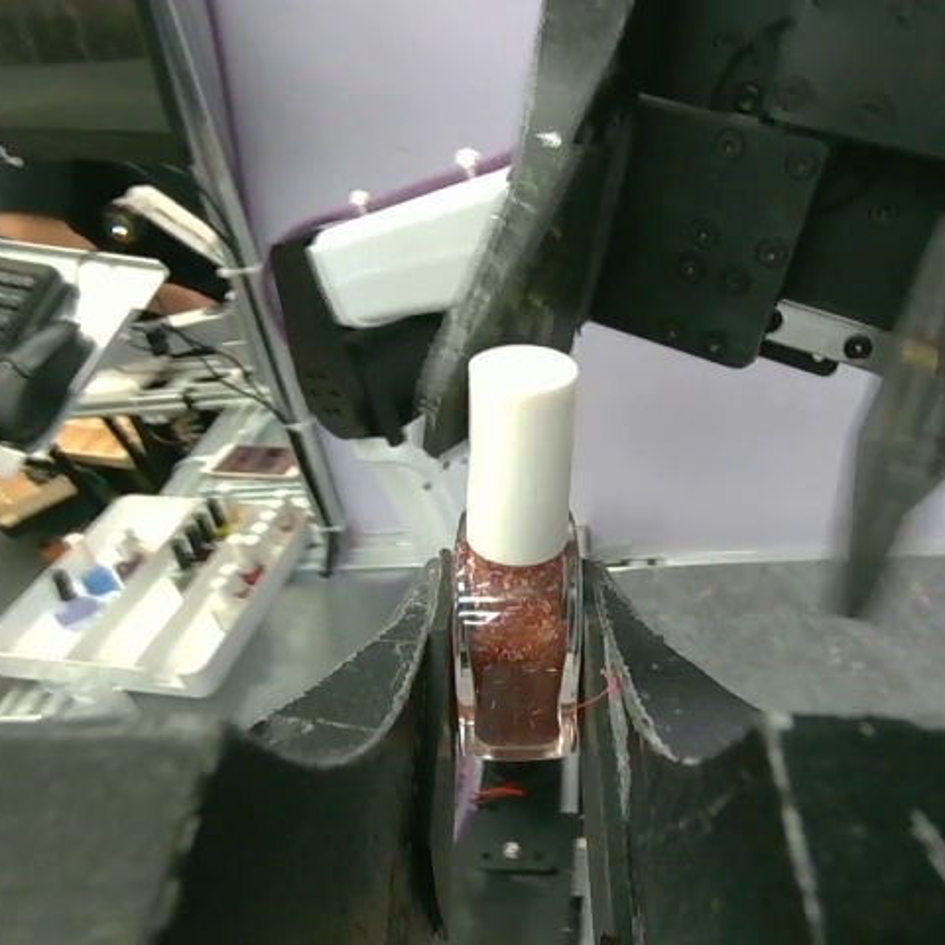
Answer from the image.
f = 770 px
The scene depth at the white cylindrical cap near x=522, y=384 is 11 centimeters.
In the real world, the longest dimension of the white cylindrical cap near x=522, y=384 is about 3 centimeters.
